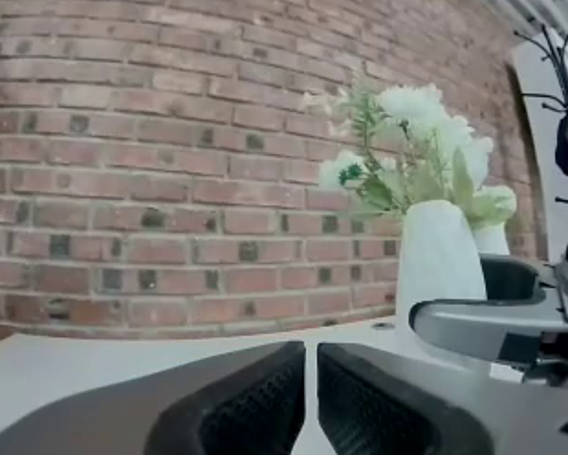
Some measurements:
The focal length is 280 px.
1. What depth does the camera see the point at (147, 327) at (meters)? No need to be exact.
0.48m
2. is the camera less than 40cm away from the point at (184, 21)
No
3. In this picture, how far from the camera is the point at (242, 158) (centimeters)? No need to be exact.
56cm
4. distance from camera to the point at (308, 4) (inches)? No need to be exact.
26in
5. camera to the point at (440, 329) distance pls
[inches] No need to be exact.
6in
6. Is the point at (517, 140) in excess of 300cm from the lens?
No
